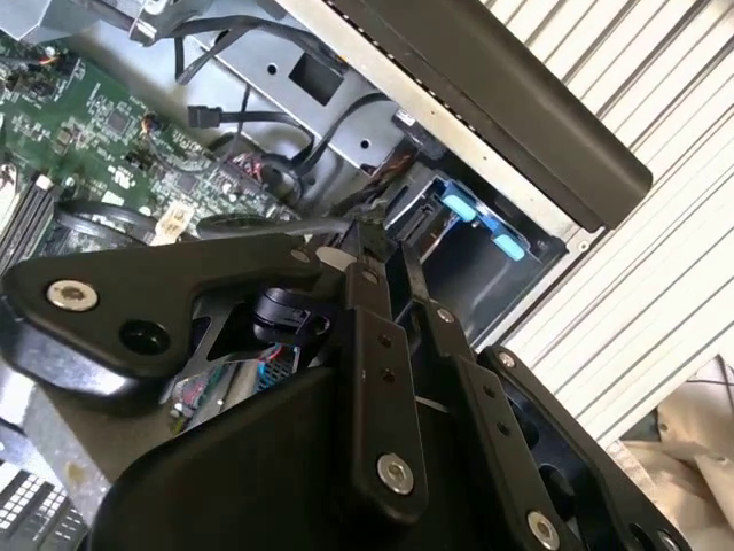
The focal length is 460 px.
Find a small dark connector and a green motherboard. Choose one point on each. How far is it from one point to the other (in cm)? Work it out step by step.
Small dark connector: at (202, 117), depth: about 28.4 cm
Green motherboard: at (75, 142), depth: about 31.4 cm
Gap across the image: about 10.1 cm
Depth gap = 31.4 - 28.4 = 3.0 cm
Distance = sqrt(gap across the image^2 + depth gap^2) = sqrt(10.1^2 + 3.0^2) = 10.5 cm
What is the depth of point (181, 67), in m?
0.205
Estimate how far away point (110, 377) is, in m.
0.062
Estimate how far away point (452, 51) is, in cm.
16.9
